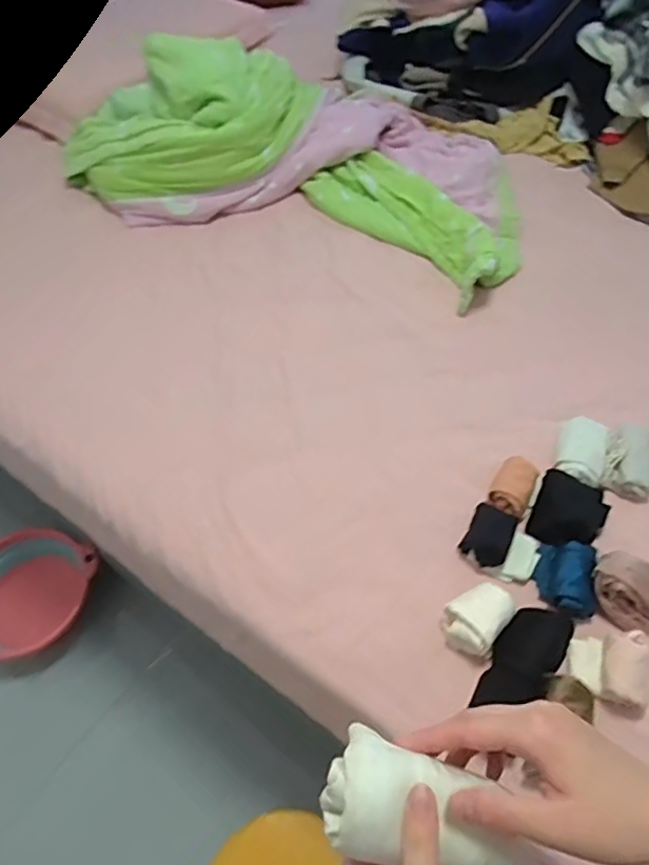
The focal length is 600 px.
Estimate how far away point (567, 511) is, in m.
0.732
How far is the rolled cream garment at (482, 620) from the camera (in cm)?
68.4
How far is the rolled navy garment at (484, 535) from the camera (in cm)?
74.7
